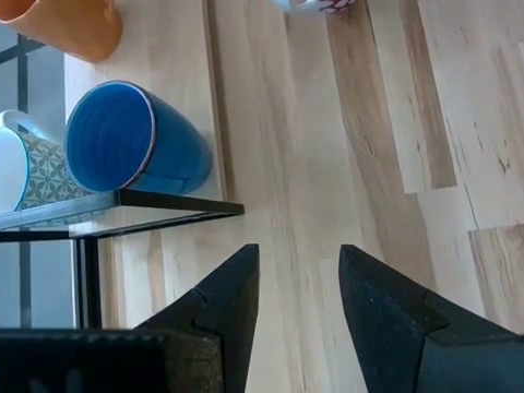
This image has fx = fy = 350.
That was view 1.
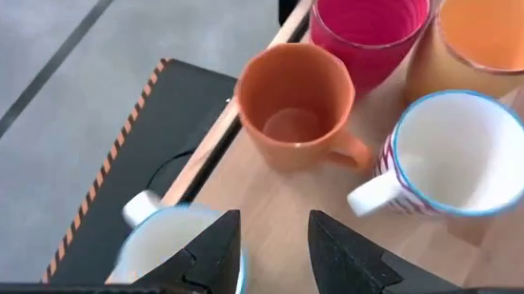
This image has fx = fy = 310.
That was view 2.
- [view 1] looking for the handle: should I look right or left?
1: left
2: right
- 1
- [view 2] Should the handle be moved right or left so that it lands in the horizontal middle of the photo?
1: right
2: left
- 2
